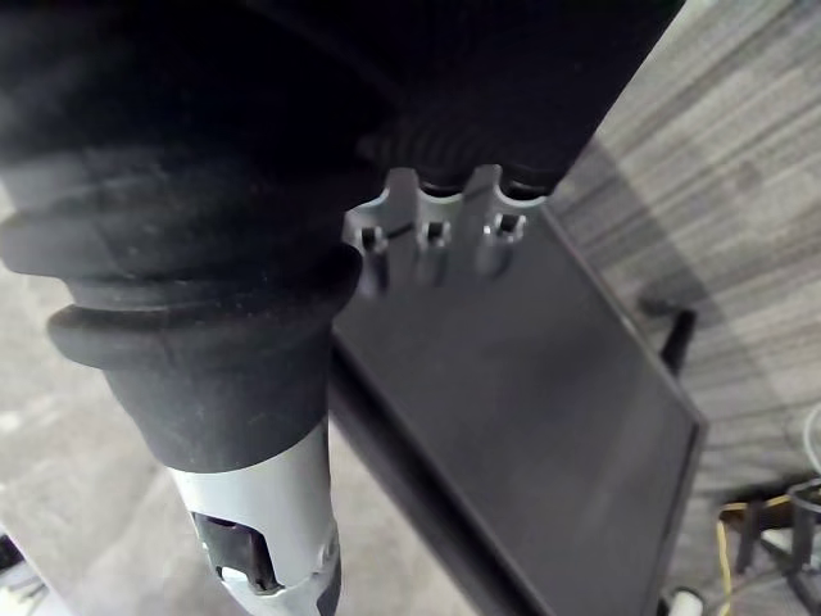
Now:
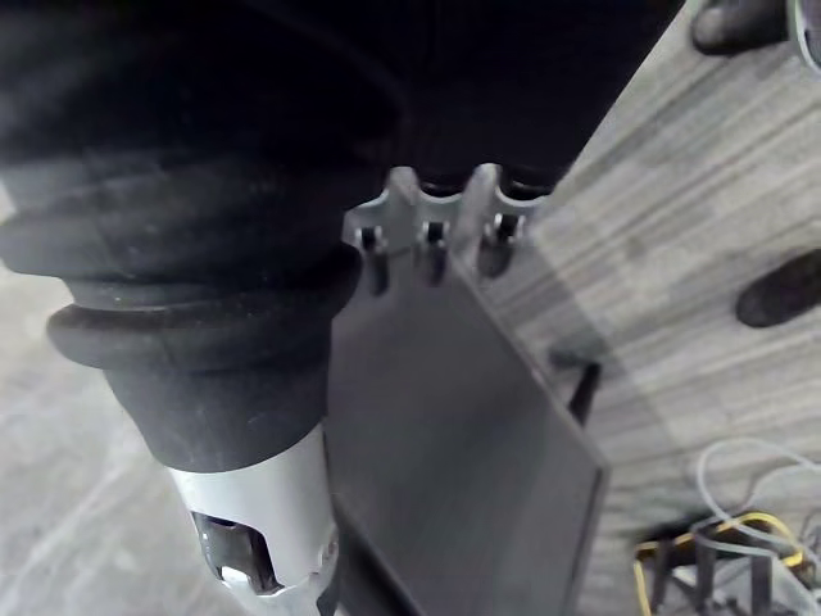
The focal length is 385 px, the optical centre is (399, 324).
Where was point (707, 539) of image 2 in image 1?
[807, 502]
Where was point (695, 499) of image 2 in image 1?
[797, 460]
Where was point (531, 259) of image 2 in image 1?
[619, 195]
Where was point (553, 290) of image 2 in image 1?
[644, 229]
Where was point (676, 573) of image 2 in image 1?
[765, 535]
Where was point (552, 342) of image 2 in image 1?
[641, 287]
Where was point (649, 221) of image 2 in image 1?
[769, 141]
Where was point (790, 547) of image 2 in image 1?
out of view
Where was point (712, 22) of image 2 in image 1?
out of view
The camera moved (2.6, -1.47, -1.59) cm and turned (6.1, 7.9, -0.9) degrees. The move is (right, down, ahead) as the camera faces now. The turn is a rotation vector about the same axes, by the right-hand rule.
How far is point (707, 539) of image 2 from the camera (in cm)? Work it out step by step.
Same point in image 1: (807, 502)
Lens distortion: too large to triangulate
Depth by eye ≈ 66.0 cm
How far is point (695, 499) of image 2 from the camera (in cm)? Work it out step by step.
Same point in image 1: (797, 460)
Lens distortion: too large to triangulate
Depth by eye ≈ 70.6 cm
